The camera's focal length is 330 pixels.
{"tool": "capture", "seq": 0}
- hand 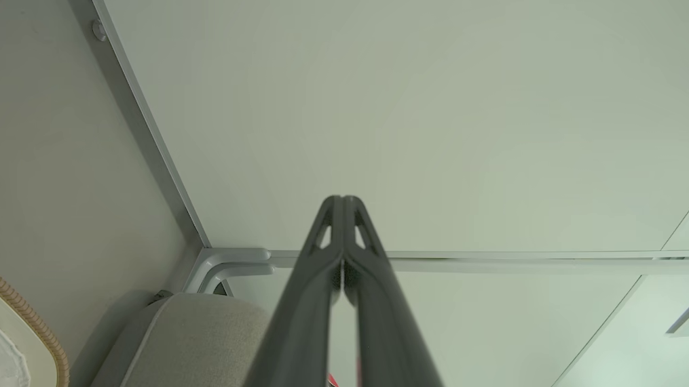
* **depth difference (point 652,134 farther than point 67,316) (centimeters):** 11.4
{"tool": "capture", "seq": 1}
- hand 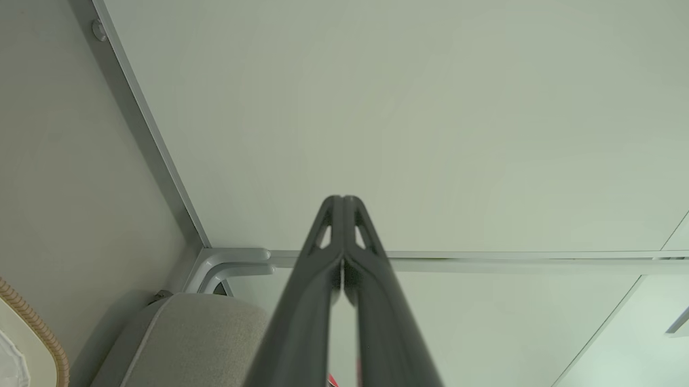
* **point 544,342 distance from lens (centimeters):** 100.9
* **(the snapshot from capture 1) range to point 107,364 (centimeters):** 58.8
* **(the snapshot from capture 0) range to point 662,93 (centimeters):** 59.5
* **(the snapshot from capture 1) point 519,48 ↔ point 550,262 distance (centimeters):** 54.5
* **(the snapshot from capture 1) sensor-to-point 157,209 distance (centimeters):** 80.4
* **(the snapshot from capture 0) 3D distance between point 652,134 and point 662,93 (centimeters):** 8.3
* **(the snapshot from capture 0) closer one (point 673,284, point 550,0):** point 550,0
